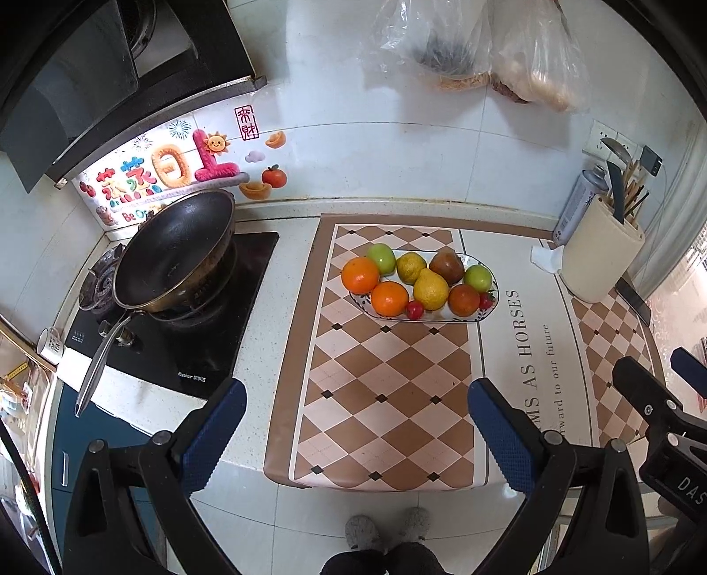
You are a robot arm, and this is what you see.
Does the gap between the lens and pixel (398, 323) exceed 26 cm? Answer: Yep
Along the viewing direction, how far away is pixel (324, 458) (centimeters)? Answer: About 34.6 cm
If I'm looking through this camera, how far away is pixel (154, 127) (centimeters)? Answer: About 34.8 cm
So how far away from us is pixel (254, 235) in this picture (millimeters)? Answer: About 623 mm
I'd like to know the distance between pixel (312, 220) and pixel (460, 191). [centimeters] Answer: About 36.1 cm
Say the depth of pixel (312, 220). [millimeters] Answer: About 637 mm
